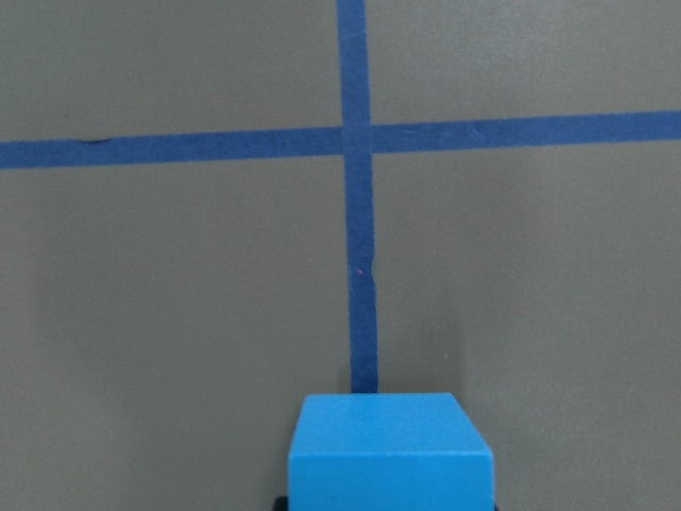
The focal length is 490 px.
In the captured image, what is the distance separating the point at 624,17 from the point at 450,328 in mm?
124

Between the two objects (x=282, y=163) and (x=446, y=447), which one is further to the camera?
(x=282, y=163)

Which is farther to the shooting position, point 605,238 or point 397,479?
point 605,238

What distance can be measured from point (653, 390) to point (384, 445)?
11.2 cm

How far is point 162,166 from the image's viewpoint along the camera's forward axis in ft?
0.589

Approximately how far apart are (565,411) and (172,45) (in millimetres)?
194

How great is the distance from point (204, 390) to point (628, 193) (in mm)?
168

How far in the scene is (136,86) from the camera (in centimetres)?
17.9

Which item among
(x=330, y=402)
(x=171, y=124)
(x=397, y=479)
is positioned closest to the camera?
(x=397, y=479)

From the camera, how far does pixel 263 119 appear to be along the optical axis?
0.177m

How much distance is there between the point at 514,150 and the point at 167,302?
13.7cm

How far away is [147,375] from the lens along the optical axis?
183 mm

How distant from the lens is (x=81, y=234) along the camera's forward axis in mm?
182

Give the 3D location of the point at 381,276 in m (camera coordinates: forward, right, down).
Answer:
(0.177, 0.015, 0.008)

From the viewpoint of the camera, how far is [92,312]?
18.3 centimetres

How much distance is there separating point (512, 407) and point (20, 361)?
0.183 m

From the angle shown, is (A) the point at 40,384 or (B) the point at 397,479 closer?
(B) the point at 397,479

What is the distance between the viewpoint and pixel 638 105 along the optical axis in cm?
17.1

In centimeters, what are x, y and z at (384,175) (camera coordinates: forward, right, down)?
(17.6, 1.6, -2.8)

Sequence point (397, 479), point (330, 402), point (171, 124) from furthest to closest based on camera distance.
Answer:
point (171, 124) > point (330, 402) > point (397, 479)

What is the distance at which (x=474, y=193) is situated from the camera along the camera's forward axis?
0.573ft

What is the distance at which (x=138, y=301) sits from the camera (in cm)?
18.2

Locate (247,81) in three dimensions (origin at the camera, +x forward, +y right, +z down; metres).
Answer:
(0.177, -0.034, -0.062)
